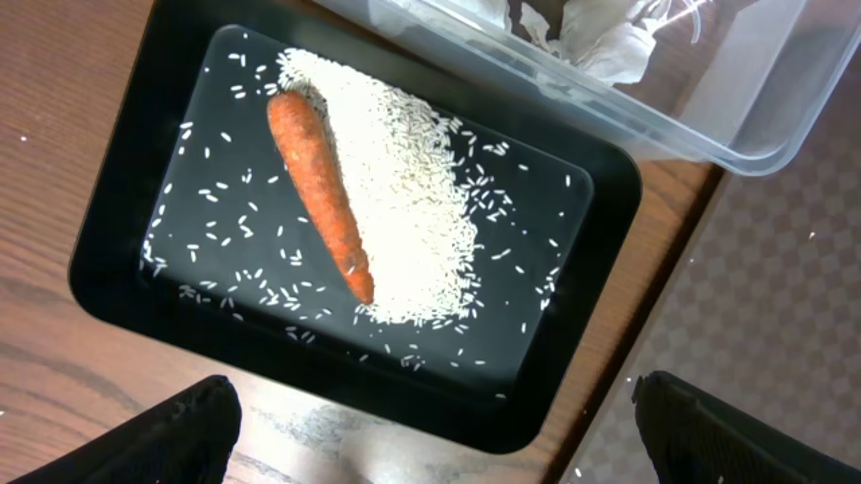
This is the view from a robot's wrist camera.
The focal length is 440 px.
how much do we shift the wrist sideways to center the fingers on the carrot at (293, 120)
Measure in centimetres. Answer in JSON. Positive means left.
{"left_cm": 7.5}

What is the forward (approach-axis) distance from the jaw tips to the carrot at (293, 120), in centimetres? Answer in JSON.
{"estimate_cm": 17.0}

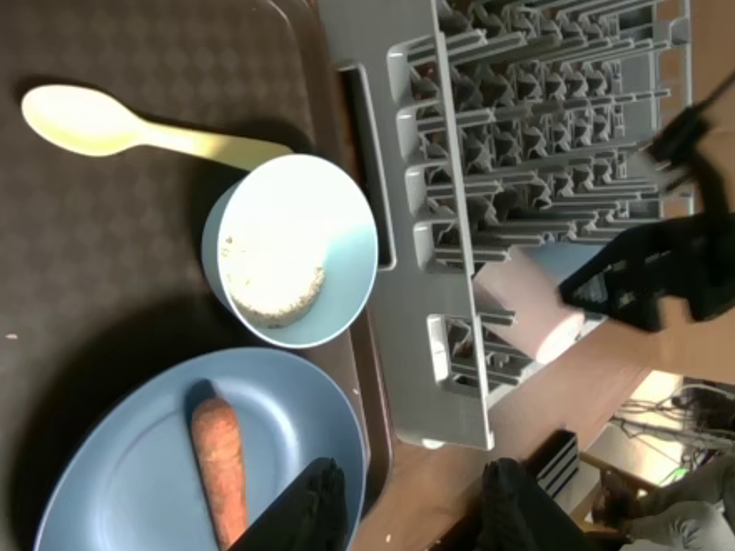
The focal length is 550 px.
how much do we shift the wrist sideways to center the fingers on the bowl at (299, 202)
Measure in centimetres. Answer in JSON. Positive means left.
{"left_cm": 7.4}

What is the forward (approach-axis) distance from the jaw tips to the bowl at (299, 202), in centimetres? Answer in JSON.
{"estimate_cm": 28.7}

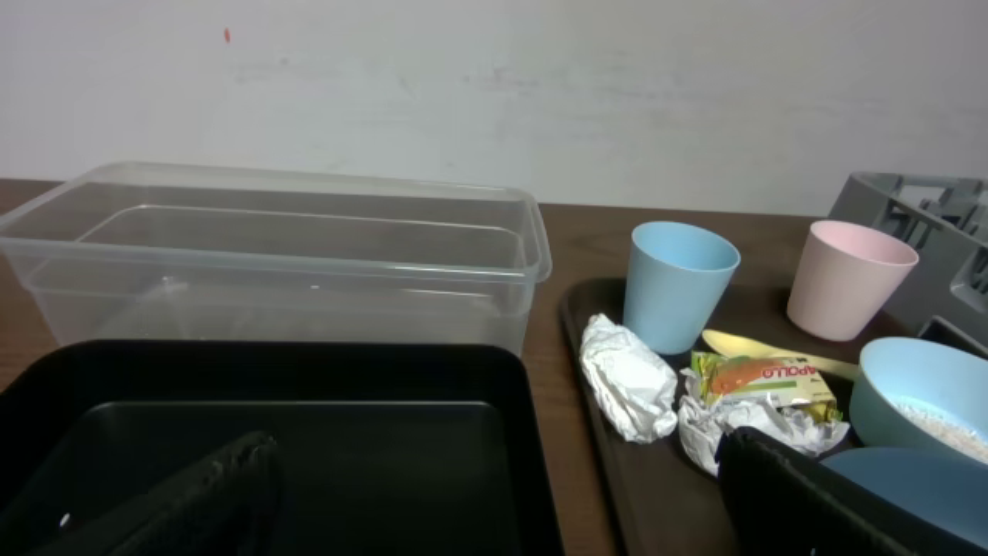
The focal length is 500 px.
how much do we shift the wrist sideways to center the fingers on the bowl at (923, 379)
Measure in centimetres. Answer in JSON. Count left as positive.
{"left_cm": -29.8}

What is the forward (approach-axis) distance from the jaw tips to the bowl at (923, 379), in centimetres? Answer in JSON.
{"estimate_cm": 21.0}

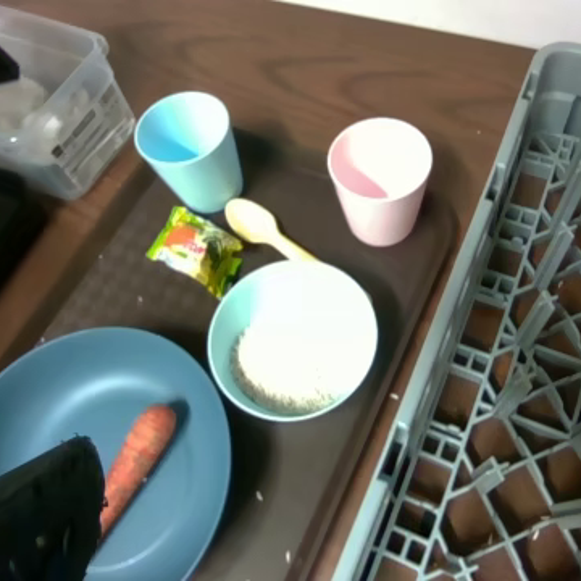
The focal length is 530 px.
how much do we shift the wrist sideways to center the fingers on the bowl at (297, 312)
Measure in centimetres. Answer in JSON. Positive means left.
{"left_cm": 4.2}

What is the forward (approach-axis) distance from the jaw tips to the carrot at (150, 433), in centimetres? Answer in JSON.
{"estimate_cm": 21.8}

